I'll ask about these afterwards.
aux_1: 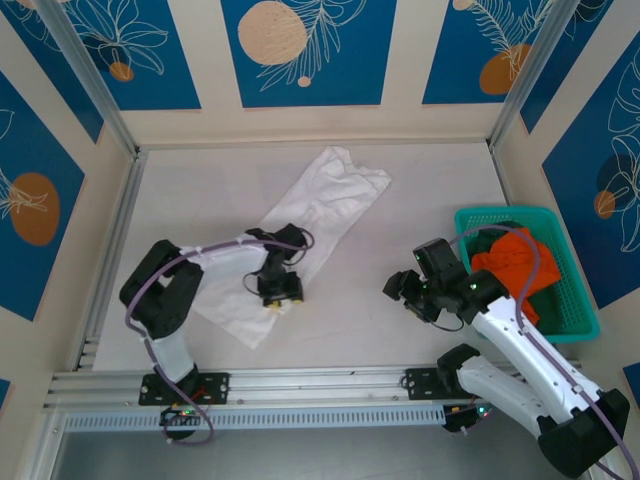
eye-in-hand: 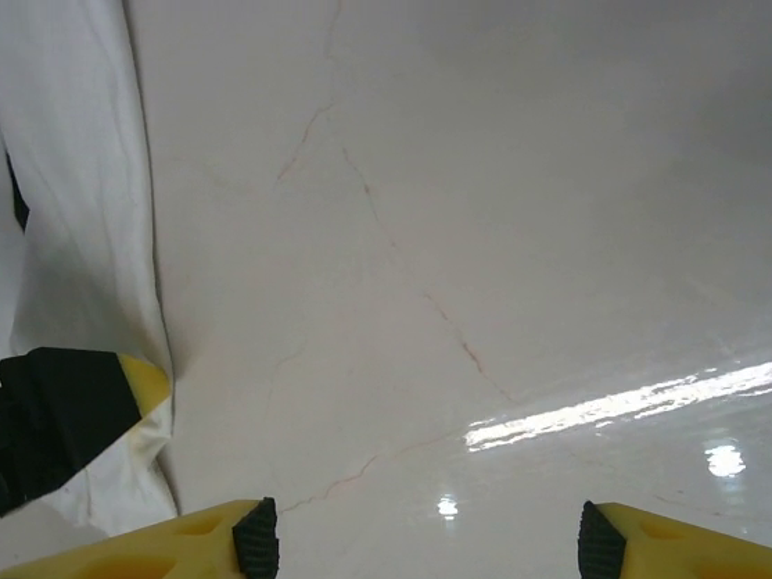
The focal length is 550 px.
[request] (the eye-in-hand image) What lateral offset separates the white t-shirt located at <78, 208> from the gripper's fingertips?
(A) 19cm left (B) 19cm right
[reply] A
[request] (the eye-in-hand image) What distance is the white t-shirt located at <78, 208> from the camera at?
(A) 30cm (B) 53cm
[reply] A
